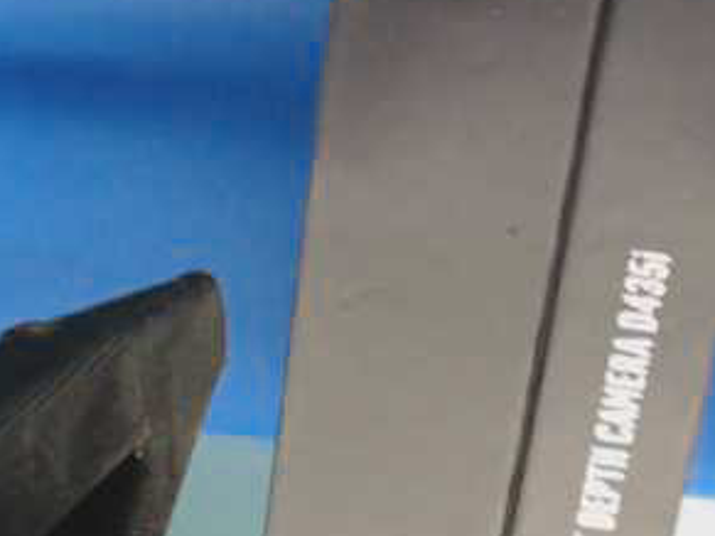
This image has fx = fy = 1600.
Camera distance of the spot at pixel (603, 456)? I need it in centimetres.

20 centimetres

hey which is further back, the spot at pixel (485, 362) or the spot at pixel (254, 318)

the spot at pixel (254, 318)

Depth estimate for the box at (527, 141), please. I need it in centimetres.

18 centimetres

